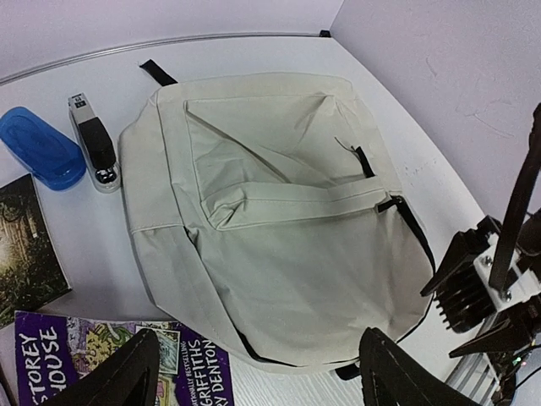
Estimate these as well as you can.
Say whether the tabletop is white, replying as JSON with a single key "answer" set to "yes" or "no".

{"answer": "yes"}

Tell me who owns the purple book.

The photo can't tell me who owns the purple book.

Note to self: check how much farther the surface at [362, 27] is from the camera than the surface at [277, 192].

31.1 cm

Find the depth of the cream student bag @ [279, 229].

31.3 cm

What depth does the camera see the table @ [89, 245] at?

25.9 cm

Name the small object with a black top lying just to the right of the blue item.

It looks like a stapler.

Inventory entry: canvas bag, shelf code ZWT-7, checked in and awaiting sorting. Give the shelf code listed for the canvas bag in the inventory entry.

ZWT-7

